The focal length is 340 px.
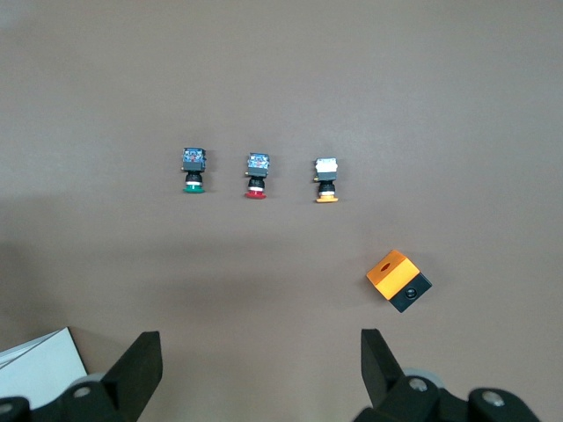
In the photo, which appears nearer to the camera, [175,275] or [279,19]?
[279,19]

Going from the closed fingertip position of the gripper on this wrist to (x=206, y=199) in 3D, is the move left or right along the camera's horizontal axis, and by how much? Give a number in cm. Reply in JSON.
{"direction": "left", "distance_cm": 13.3}

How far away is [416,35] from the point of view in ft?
1.956

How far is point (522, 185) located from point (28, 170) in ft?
3.024

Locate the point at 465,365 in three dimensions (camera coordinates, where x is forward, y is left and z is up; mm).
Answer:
(653, -353, -296)

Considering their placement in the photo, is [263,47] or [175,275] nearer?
[263,47]

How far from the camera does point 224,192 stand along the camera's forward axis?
63.3 cm

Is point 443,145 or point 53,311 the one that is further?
point 53,311

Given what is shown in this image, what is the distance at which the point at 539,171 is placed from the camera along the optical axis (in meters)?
0.612

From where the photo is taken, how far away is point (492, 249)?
0.629 meters

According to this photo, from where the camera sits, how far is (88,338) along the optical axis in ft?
2.192

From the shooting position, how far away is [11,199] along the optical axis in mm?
645

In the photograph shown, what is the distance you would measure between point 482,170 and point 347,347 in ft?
1.368

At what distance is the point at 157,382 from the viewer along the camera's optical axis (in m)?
0.150

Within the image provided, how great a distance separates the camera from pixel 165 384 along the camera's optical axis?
2.211 feet

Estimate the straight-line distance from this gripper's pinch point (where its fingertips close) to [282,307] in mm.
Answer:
503

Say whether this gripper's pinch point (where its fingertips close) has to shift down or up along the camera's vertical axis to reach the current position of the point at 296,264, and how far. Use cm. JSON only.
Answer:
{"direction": "down", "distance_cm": 3.8}

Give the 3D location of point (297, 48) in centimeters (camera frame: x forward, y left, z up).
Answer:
(60.4, -2.5, 29.2)

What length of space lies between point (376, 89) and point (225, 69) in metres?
0.274

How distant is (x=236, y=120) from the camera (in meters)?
0.620

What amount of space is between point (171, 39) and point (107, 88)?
0.148 meters

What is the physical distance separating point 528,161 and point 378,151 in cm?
27.1

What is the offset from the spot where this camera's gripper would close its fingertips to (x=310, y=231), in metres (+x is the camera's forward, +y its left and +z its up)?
(0.472, -0.060, 0.024)

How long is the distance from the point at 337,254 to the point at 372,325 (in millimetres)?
155

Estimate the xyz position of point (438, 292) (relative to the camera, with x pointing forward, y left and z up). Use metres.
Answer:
(0.640, -0.293, -0.151)
